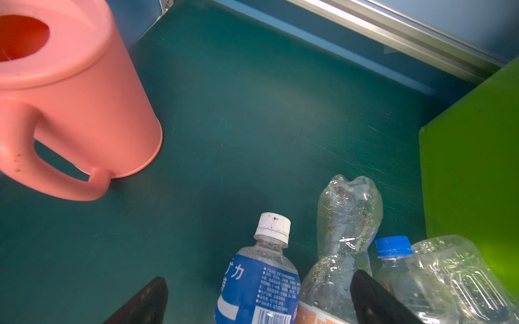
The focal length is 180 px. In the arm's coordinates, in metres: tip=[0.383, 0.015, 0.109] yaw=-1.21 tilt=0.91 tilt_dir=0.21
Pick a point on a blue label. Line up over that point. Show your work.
Blue label: pixel (258, 298)
Where the gripper would land: (243, 275)
Offset right in the picture ≈ 0.010 m
Offset up in the picture ≈ -0.013 m
Picture right, in the arm's axes = (cos(yaw), sin(yaw)) = (cos(-1.21), sin(-1.21)) = (0.353, -0.936)
Picture up, in the arm's axes = (-sin(yaw), cos(yaw)) = (0.936, 0.353)
Move = offset right * picture right + offset up * picture up = 0.010 * (0.353, -0.936) + (-0.013) * (0.936, 0.353) = (-0.009, -0.014) m
Goal = tip + move = (0.383, 0.015) + (-0.009, -0.014) = (0.374, 0.001) m
Length of the move = sqrt((-0.009)^2 + (-0.014)^2) = 0.017 m
Already lined up (within 0.02 m)? 0.017 < 0.02, so yes
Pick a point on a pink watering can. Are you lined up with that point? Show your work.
Pink watering can: pixel (74, 103)
Where the gripper would land: (243, 275)
Offset right in the picture ≈ -0.111 m
Offset up in the picture ≈ 0.090 m
Picture right, in the arm's axes = (cos(yaw), sin(yaw)) = (cos(-1.21), sin(-1.21)) = (0.353, -0.936)
Picture up, in the arm's axes = (-sin(yaw), cos(yaw)) = (0.936, 0.353)
Move = offset right * picture right + offset up * picture up = -0.111 * (0.353, -0.936) + 0.090 * (0.936, 0.353) = (0.045, 0.136) m
Goal = tip + move = (0.383, 0.015) + (0.045, 0.136) = (0.428, 0.151) m
Length of the move = sqrt(0.045^2 + 0.136^2) = 0.143 m
Lined up (within 0.02 m)? 0.143 >= 0.02, so no
